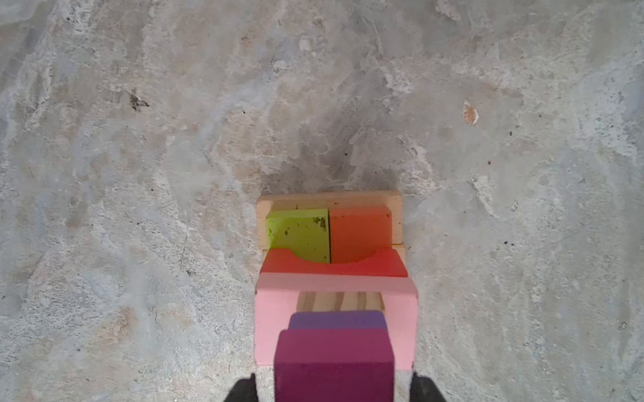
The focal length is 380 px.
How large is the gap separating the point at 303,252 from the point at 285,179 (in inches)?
1.69

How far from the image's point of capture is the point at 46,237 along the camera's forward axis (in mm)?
215

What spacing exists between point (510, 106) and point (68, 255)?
0.833 ft

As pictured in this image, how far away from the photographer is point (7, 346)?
229 millimetres

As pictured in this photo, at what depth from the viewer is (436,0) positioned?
187 mm

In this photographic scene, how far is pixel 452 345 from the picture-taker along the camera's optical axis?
0.223 m

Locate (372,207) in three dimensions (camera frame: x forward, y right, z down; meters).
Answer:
(0.184, 0.025, 0.003)

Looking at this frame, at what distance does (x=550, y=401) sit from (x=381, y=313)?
0.185 meters

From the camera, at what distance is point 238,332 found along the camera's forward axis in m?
0.224

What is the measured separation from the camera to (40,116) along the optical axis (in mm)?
203

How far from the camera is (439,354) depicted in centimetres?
22.4

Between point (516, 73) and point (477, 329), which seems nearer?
point (516, 73)

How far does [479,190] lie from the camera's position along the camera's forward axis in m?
0.205

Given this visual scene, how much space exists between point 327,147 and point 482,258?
10.6 cm

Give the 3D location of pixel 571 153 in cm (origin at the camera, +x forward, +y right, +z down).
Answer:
(20.0, 13.6, -2.4)

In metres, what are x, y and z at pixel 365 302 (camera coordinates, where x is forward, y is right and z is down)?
(0.128, 0.015, 0.032)

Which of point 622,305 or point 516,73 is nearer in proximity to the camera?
point 516,73

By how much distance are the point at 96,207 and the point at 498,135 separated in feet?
0.727

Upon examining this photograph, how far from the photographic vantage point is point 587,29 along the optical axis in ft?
0.615

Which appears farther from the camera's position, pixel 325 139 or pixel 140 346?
pixel 140 346
